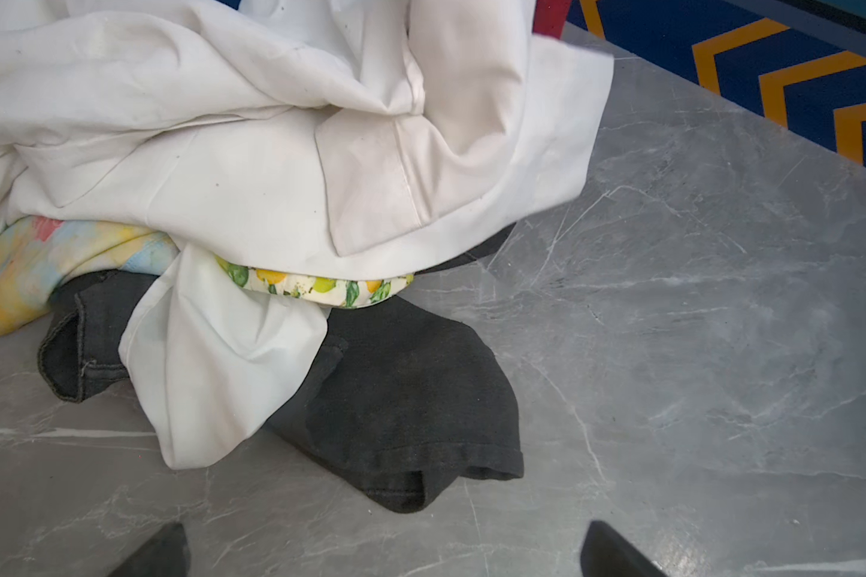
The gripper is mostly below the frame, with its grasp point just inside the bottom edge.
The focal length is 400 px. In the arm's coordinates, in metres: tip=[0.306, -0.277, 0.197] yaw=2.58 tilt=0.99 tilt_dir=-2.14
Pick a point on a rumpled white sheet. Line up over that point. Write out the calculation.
Rumpled white sheet: at (199, 120)
Spot straight below the gripper: (385, 561)
Gap right in the image: about -0.115 m
Gap up in the image: about 0.224 m
Image right, in the arm's axes = (cos(yaw), sin(yaw)) = (cos(2.58), sin(2.58)) = (-0.846, 0.533)
Image up, in the arm's axes = (-sin(yaw), cos(yaw)) = (-0.533, -0.846)
Move = gap right * image right + gap up * image up = -0.115 * (-0.846, 0.533) + 0.224 * (-0.533, -0.846) = (-0.022, -0.251) m
Target = tip + move = (0.306, -0.277) + (-0.022, -0.251) = (0.284, -0.528) m
Distance to move = sqrt((-0.022)^2 + (-0.251)^2) = 0.252 m
Already lined up (within 0.02 m)? 0.252 >= 0.02, so no
